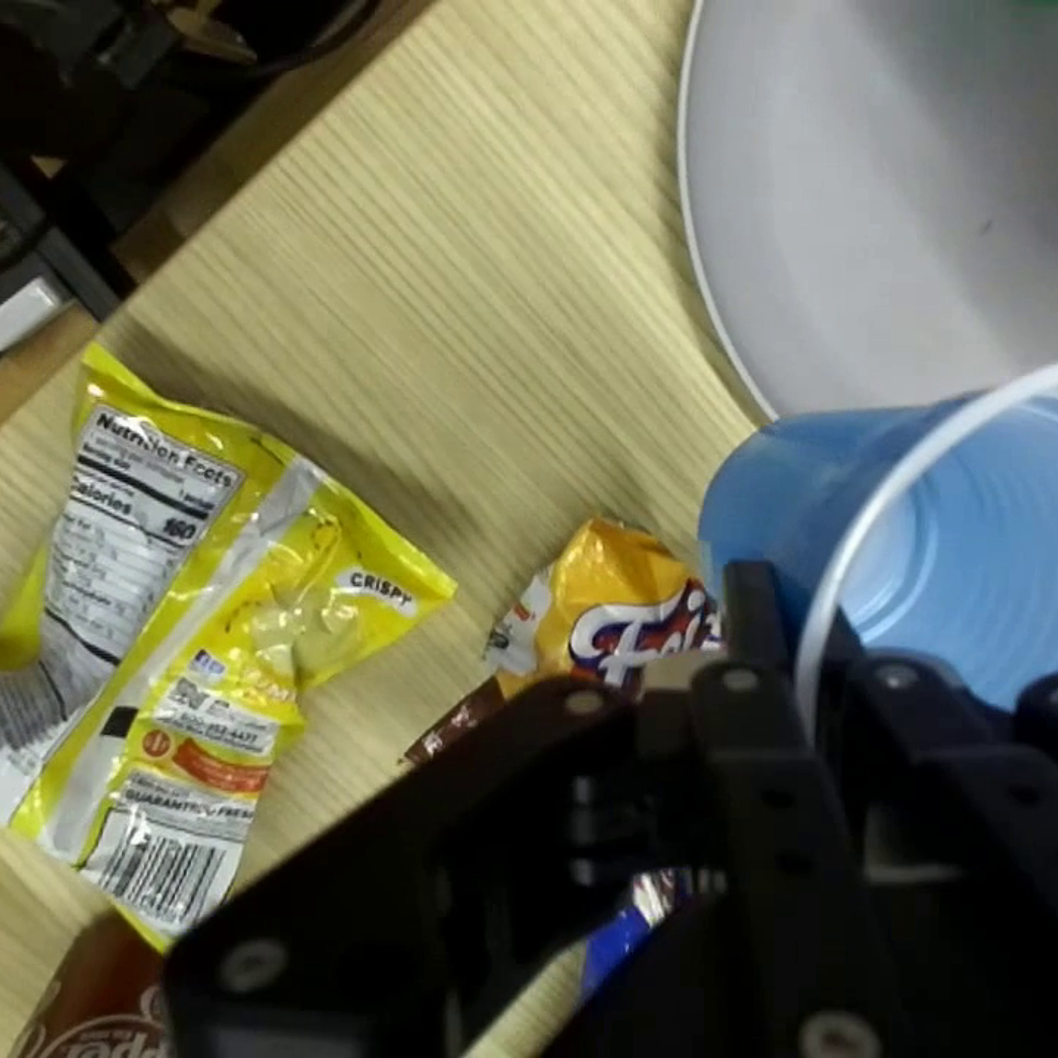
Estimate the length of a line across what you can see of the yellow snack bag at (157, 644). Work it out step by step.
Actual size ≈ 13.7 cm
Edge pixels: (33, 838), (285, 446)
Size in pixels = sqrt((285 - 33)^2 + (838 - 446)^2) = 466 px
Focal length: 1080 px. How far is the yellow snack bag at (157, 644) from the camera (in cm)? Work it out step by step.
Distance from the camera = focal length * actual size / size in pixels = 1080 * 13.7 / 466 = 31.8 cm
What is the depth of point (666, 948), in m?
0.09
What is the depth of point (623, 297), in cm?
34.4
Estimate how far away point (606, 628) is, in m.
0.34
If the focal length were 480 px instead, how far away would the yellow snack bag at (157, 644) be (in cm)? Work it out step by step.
Distance from the camera = focal length * actual size / size in pixels = 480 * 13.7 / 466 = 14.1 cm
